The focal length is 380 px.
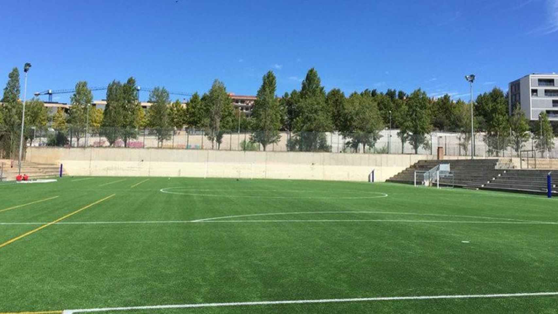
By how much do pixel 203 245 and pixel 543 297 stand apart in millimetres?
5452

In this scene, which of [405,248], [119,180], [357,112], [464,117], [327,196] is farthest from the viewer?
[464,117]

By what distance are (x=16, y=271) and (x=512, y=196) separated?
24.4 m

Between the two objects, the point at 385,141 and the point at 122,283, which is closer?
the point at 122,283

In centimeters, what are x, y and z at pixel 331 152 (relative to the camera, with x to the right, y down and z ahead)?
(645, -55, 4697)

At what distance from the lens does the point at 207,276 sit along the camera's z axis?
534 cm

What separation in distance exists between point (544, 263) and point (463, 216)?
6389 millimetres

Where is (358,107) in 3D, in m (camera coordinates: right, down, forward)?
(13.74, -8.49, 65.50)

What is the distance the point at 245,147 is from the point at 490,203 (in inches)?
1289

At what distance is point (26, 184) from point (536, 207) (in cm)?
2824

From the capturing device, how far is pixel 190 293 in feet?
15.2

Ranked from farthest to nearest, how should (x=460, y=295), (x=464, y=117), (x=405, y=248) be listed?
(x=464, y=117)
(x=405, y=248)
(x=460, y=295)

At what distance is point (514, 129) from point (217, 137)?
5716 centimetres

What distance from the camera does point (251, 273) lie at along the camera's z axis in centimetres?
551

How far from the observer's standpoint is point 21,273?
17.5 feet

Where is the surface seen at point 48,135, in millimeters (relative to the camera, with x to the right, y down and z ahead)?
(-26366, -2485, 43375)

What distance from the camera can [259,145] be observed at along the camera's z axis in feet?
155

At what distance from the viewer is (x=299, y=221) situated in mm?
10578

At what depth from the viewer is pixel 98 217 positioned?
1073 centimetres

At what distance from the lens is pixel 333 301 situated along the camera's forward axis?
4449 mm

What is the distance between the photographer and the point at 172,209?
1274 centimetres

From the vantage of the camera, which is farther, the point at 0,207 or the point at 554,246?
the point at 0,207
